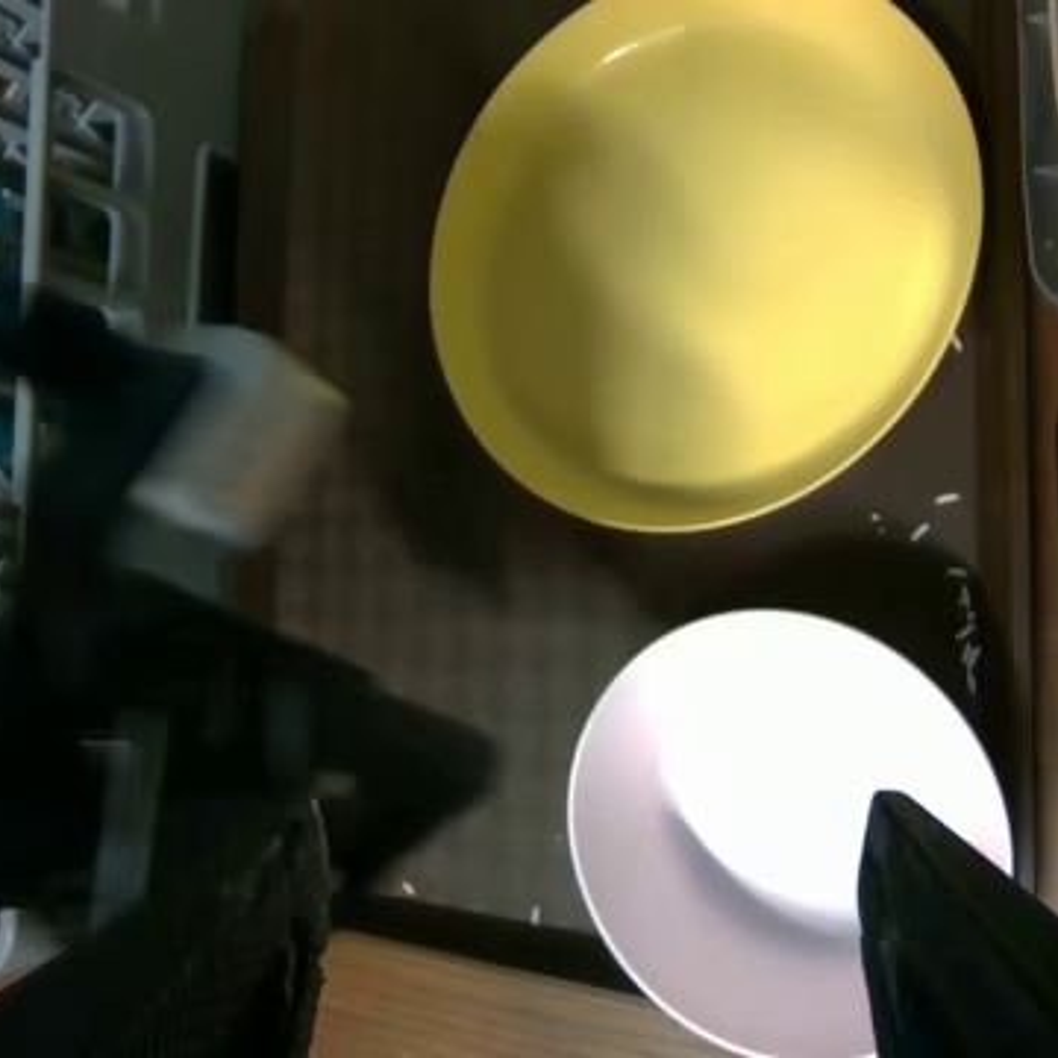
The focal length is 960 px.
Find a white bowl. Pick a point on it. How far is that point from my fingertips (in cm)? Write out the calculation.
Where the fingertips would meet: at (580, 874), depth: about 9.5 cm
White bowl: at (762, 718), depth: about 29.9 cm
Ahead = object depth - fingertip depth = 29.9 - 9.5 = 20.4 cm
Right of the fingertips: about 5.7 cm
Down from the fingertips: about 2.6 cm
Distance = sqrt(ahead^2 + right^2 + down^2) = sqrt(20.4^2 + 5.7^2 + 2.6^2) = 21.3 cm
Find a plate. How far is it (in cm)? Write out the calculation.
Pixel: (712, 224)
Opposite edges: (433, 265), (974, 265)
Size in the image = 974 - 433 = 541 px
Physical size: about 18.3 cm
Depth = focal length * physical size / size in the image = 960 * 18.3 / 541 = 32.5 cm
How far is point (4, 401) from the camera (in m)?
0.360
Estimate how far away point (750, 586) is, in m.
0.309
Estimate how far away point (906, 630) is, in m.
0.287
